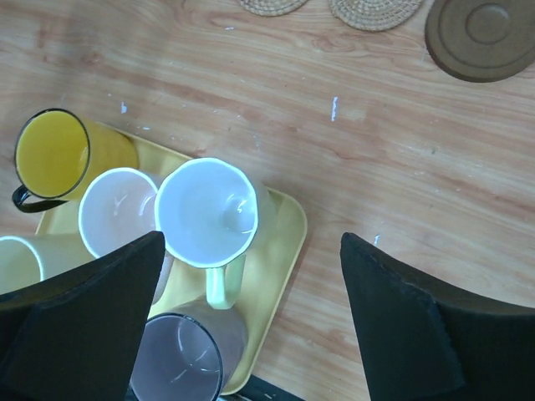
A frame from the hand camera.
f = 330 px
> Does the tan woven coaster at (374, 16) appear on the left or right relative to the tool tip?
Right
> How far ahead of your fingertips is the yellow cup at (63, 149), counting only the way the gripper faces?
0.194 m
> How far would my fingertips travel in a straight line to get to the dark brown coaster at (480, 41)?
0.314 m
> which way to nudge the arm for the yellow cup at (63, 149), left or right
Left
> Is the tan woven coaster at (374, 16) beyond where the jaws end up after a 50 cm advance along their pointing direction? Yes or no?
No
